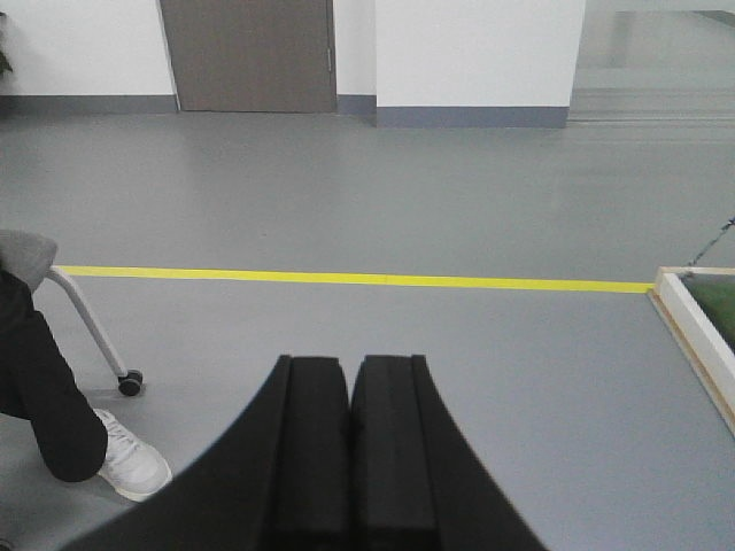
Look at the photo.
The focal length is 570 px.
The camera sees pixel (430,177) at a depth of 238 cm.
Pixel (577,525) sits 103 cm from the camera.
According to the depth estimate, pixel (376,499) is 9 cm from the camera.
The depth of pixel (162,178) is 248 cm.
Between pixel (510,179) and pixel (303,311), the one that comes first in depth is pixel (303,311).
